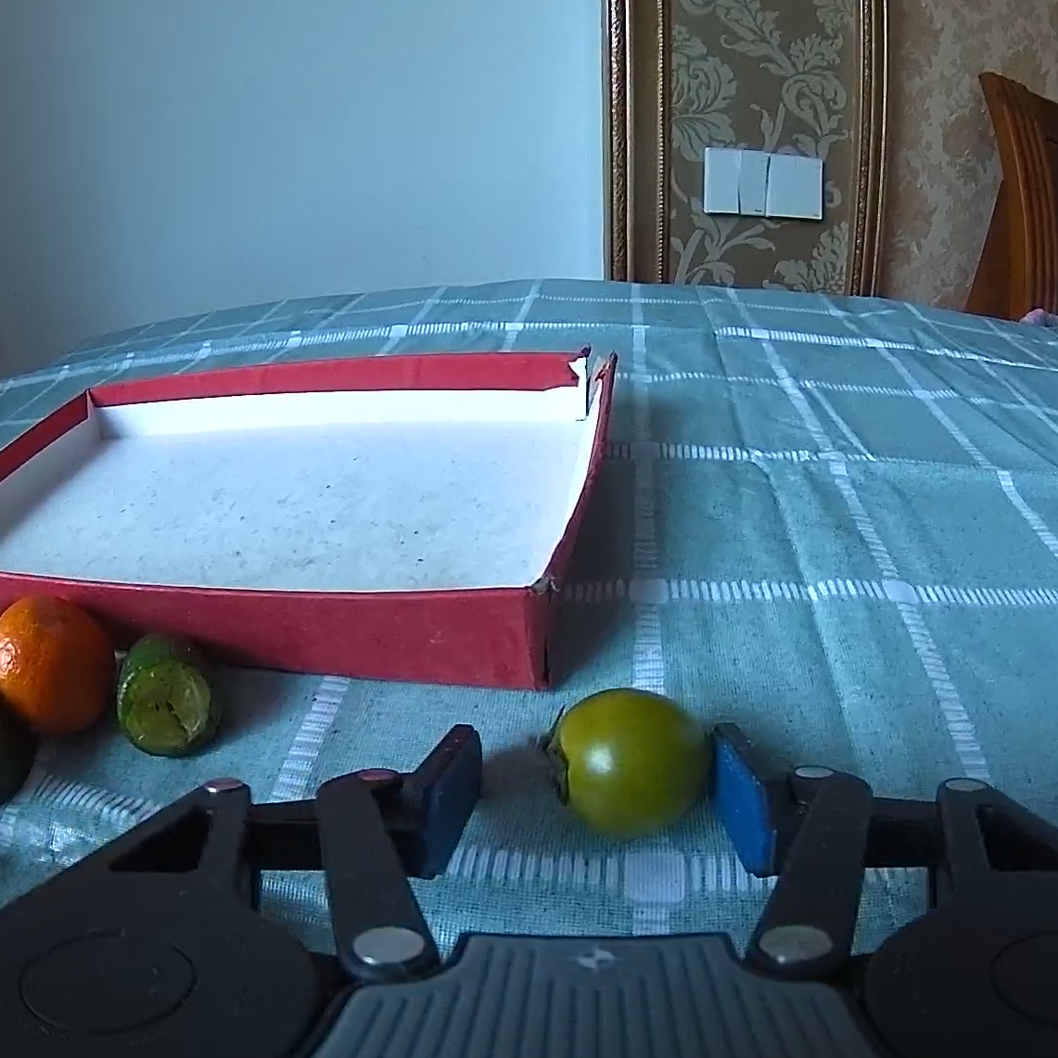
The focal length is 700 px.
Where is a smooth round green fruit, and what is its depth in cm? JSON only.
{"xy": [629, 754], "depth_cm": 13.3}
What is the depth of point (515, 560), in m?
0.236
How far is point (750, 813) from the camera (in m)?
0.104
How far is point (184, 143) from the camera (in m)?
0.638
